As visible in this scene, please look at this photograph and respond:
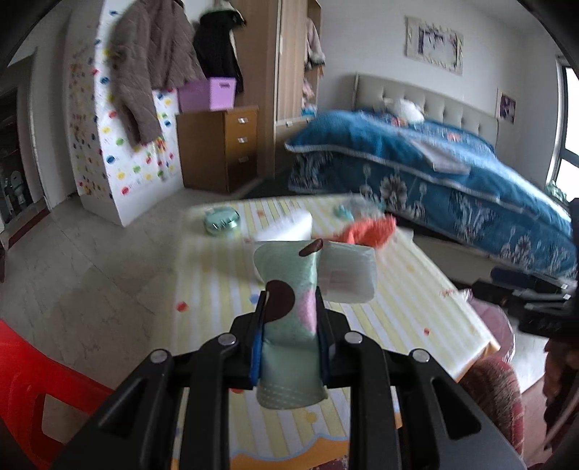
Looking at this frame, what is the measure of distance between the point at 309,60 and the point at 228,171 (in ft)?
5.362

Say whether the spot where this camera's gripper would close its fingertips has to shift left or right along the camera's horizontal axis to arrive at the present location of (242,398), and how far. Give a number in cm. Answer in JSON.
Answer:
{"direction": "left", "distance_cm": 4.4}

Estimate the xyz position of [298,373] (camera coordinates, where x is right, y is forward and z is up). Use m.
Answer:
(0.004, 0.075, -0.050)

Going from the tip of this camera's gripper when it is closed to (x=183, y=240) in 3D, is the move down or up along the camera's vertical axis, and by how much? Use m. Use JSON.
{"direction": "up", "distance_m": 0.041}

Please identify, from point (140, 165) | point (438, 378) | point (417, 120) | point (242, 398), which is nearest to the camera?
point (438, 378)

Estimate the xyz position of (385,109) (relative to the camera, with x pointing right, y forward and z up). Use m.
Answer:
(0.933, 1.724, 1.310)

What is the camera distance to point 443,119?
1.693m

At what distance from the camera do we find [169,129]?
1235mm

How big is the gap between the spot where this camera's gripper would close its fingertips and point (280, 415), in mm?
128

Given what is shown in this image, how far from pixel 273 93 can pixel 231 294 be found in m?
1.530

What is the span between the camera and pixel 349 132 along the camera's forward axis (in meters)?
0.546

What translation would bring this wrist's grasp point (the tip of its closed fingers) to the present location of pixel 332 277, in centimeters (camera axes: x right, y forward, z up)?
(2.8, 0.8, 1.4)

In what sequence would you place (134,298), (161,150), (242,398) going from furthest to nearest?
(161,150) > (134,298) > (242,398)

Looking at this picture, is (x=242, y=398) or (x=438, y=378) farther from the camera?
(x=242, y=398)

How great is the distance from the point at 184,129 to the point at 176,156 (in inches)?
8.25

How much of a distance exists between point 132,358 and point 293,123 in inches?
78.05

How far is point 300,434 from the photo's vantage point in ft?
0.481

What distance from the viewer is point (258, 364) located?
0.074 meters

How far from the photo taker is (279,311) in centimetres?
9.4

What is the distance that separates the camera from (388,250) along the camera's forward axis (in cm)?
37.4

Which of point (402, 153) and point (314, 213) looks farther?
point (402, 153)

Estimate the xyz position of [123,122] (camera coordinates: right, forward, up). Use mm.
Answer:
(-949, 868, 701)

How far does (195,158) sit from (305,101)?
152.1cm

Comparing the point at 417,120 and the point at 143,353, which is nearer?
the point at 143,353

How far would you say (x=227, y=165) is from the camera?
1.360 m

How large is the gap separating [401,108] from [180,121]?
1.879 meters

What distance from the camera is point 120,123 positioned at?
859mm
